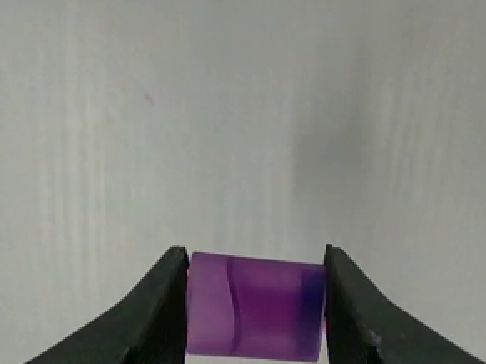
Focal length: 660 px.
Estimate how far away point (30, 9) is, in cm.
19.8
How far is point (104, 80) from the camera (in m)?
0.203
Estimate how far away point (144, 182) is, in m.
0.211
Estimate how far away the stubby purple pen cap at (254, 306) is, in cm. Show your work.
True size ≈ 2.3 cm
Edge pixels: (251, 356), (258, 260)
Apparent size = √((258 - 251)² + (356 - 260)²) = 96 px
Distance = focal length × true size / apparent size = 660 × 2.3 / 96 = 15.8 cm
